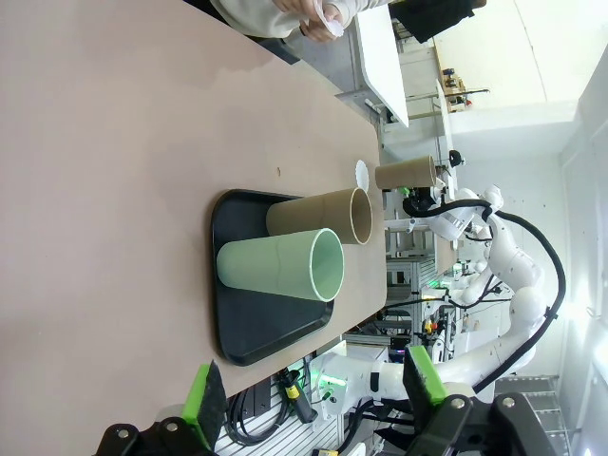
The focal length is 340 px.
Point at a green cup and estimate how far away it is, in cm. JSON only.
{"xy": [280, 269], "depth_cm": 39.6}
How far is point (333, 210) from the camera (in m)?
0.488
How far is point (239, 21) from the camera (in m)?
0.624
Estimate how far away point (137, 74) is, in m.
0.358
